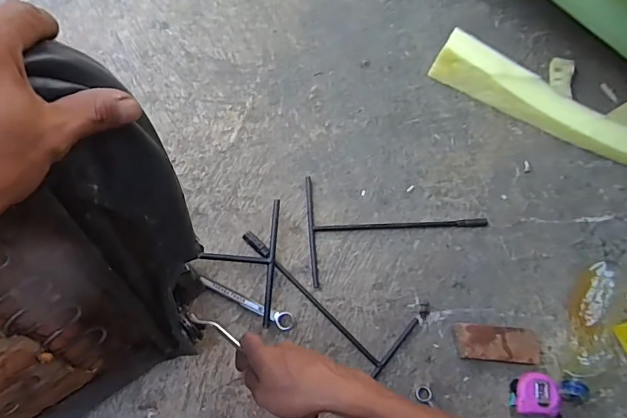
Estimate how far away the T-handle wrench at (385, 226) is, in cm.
72.2
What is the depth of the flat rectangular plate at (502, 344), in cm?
66.7
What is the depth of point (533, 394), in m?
0.63
